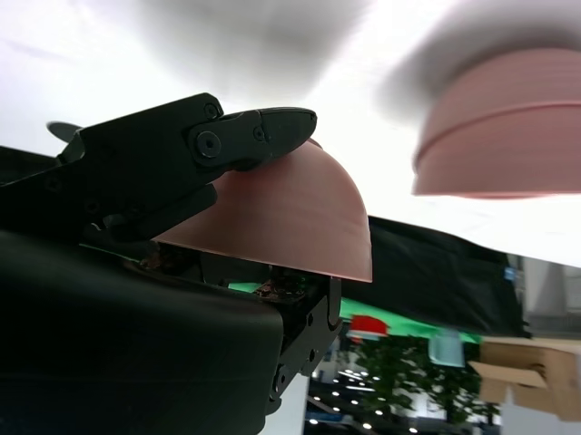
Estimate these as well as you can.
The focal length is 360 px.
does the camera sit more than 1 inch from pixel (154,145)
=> yes
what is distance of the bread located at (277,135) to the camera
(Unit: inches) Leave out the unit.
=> no bread in this image
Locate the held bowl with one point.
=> (290,217)
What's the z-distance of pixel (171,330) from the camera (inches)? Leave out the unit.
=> 2.8
